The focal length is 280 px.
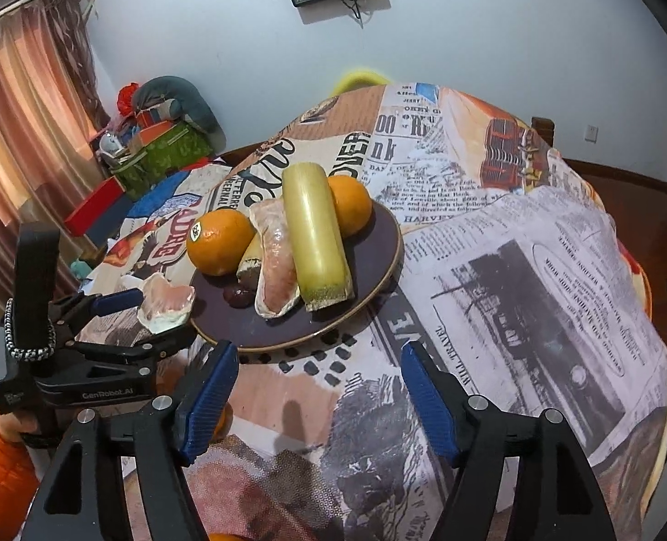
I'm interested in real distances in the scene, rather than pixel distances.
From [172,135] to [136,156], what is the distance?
9.43 inches

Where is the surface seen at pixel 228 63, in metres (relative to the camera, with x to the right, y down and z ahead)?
(-0.545, -1.129, 1.154)

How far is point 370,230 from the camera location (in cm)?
23.9

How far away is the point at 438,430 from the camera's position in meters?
0.07

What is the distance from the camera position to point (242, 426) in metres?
0.15

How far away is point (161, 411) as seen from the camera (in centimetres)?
6.4

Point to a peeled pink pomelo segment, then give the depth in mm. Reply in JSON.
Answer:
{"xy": [166, 305], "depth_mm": 216}

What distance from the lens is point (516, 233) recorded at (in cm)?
21.0

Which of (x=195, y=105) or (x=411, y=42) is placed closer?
(x=411, y=42)

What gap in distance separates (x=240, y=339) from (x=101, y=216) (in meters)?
1.09

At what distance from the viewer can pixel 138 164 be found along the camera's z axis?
125.0cm

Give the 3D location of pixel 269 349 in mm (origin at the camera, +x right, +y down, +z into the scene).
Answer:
(-40, 50, 169)

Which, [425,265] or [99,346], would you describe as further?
[425,265]

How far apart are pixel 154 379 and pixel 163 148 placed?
5.141ft

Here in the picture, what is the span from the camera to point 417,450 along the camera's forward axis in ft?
0.39

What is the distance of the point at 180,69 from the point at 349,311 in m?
1.84

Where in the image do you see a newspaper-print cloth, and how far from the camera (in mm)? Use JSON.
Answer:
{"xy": [532, 271], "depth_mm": 184}

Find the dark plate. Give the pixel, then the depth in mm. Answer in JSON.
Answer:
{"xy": [363, 266], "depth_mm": 211}

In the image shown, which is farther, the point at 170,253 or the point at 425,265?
the point at 170,253

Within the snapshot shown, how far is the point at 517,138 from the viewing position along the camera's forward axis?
1.168 ft
